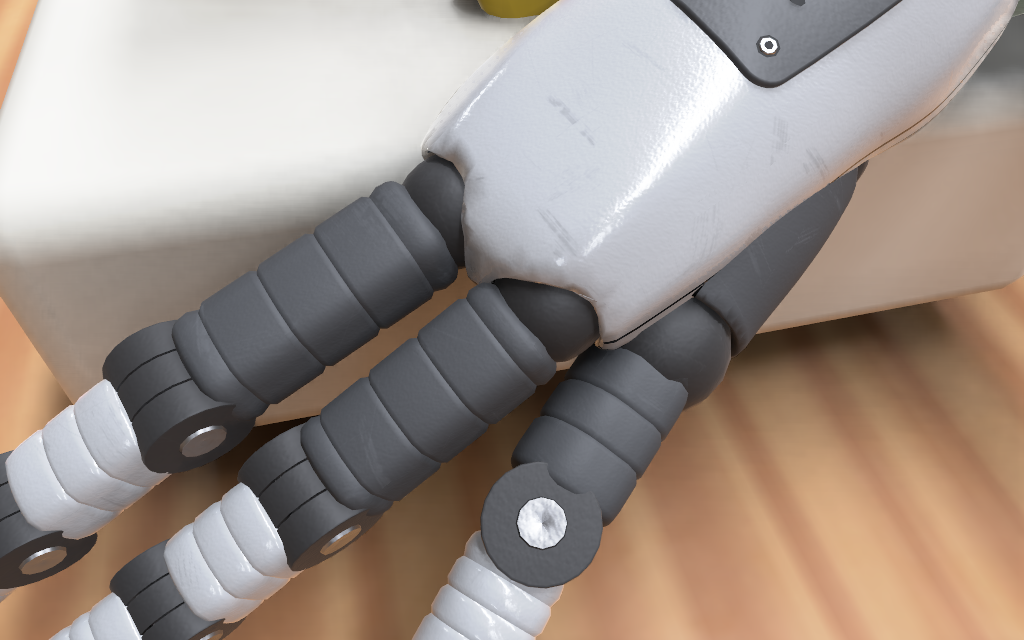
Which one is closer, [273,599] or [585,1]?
[585,1]

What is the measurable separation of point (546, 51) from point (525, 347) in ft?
0.142

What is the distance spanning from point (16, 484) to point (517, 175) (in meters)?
0.081

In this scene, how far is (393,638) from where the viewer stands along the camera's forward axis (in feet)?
0.539

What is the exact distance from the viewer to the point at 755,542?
0.182 m

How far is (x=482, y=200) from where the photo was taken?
0.105m

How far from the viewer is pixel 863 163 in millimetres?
128

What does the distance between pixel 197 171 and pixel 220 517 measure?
0.188ft

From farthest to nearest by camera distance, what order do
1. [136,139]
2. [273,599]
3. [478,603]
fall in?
[273,599] > [136,139] > [478,603]

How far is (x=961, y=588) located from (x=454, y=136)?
156 mm

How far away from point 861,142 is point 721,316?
1.32 inches

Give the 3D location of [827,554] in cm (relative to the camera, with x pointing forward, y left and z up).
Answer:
(18.0, -7.4, -5.5)

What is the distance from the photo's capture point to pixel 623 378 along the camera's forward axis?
111 millimetres

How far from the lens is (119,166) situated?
4.99 inches

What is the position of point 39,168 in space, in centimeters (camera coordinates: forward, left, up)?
(12.6, 7.8, 2.5)

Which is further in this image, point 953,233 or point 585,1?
point 953,233

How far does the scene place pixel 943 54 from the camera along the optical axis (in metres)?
0.113

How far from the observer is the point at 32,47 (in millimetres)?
154

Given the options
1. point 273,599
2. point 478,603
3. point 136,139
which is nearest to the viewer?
point 478,603

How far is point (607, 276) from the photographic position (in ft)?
0.335

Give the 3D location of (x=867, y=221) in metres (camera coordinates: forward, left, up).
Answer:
(0.169, -0.079, 0.022)

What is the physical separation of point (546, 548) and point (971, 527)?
137 millimetres

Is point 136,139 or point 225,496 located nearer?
point 225,496
